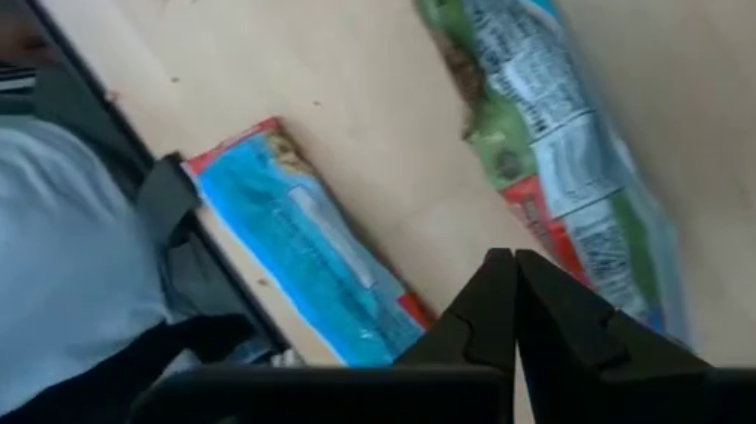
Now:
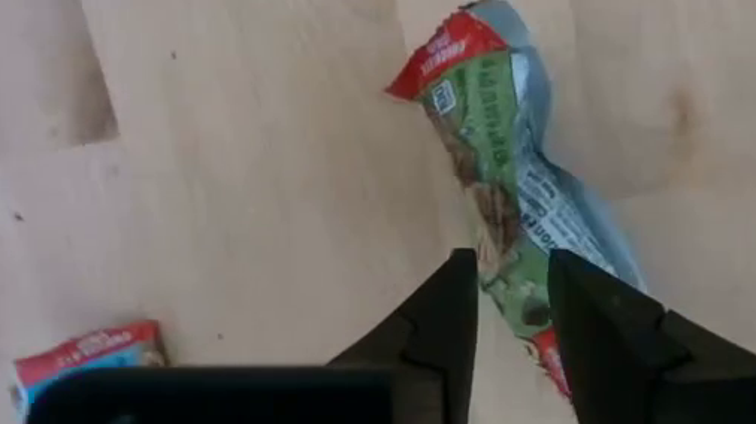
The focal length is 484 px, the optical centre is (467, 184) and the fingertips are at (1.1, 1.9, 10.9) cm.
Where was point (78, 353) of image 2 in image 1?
[225, 147]
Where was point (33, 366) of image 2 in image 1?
[198, 162]
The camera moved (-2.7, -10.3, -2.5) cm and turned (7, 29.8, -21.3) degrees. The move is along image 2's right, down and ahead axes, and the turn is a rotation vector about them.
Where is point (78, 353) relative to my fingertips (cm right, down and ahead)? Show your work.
In image 1: (225, 147)
Lens distortion: small
With the camera's turn undone = (225, 147) rotated by (-7, -29.8, 21.3) degrees = (-194, 5)
Parallax in y = 5 - 353 = -348 px
Pixels from centre = 5 - 184 = -179 px
Depth = (focal length × move down - pixels from centre × move ahead) / parallax = (484 × (-10.3) - (-179) × (-2.5)) / (-348) = (-4985.2 - 447.5) / (-348) = -5432.7 / (-348) = 15.6 cm
Right of the camera ≈ -12.7 cm
Down from the camera ≈ 5.5 cm
From the fingertips = (right, down, depth) - fingertips = (-12.7, 5.5, 15.6) - (1.1, 1.9, 10.9) = (-13.8, 3.6, 4.7) cm
Between the fingers? no
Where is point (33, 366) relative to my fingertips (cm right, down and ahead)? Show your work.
In image 1: (198, 162)
Lens distortion: small
With the camera's turn undone = (198, 162) rotated by (-7, -29.8, 21.3) degrees = (-271, 2)
Parallax in y = 2 - 366 = -364 px
Pixels from centre = 2 - 184 = -182 px
Depth = (focal length × move down - pixels from centre × move ahead) / parallax = (484 × (-10.3) - (-182) × (-2.5)) / (-364) = (-4985.2 - 455) / (-364) = -5440.2 / (-364) = 14.9 cm
Right of the camera ≈ -13.5 cm
Down from the camera ≈ 5.7 cm
From the fingertips = (right, down, depth) - fingertips = (-13.5, 5.7, 14.9) - (1.1, 1.9, 10.9) = (-14.6, 3.8, 4.0) cm
Between the fingers? no
